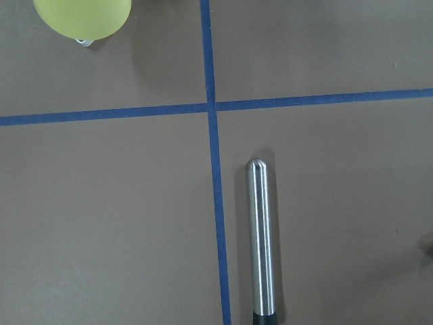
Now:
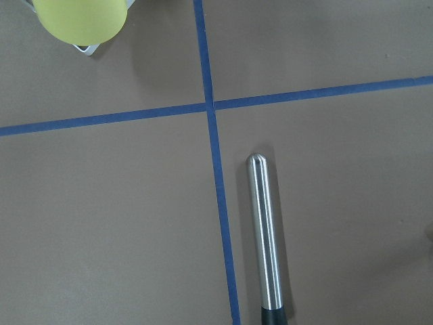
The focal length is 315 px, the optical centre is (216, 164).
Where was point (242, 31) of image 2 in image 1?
[249, 30]
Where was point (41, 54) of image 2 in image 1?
[35, 42]
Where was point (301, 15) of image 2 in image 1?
[310, 17]
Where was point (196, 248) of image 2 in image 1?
[190, 251]
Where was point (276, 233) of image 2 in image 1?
[272, 239]
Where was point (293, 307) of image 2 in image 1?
[285, 313]
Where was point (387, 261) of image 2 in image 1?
[379, 271]
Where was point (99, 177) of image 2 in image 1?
[93, 175]
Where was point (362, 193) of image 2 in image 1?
[360, 202]
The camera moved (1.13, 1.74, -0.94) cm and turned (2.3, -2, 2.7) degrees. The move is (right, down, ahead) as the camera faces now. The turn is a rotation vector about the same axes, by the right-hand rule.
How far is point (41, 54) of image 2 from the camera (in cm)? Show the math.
Same point in image 1: (35, 42)
Lens distortion: small
Without the rotation = (35, 42) rotated by (-2.3, 2, -2.7) degrees = (47, 67)
Shift in y = 67 − 54 = 13 px
Pixels from centre = 67 − 164 = -97 px
Depth = (focal length × move down − pixels from centre × move ahead) ÷ shift = (315 × 1.74 − (-97) × (-0.94)) ÷ 13 = (548.1 − 91.18) ÷ 13 = 456.92 ÷ 13 = 35.1 cm
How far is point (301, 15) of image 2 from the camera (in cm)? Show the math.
Same point in image 1: (310, 17)
Lens distortion: small
Without the rotation = (310, 17) rotated by (-2.3, 2, -2.7) degrees = (314, 26)
Shift in x = 314 − 301 = 13 px
Pixels from centre = 314 − 216 = 98 px
Depth = (focal length × move right − pixels from centre × move ahead) ÷ shift = (315 × 1.13 − 98 × (-0.94)) ÷ 13 = (355.95 − (-92.12)) ÷ 13 = 448.07 ÷ 13 = 34.5 cm
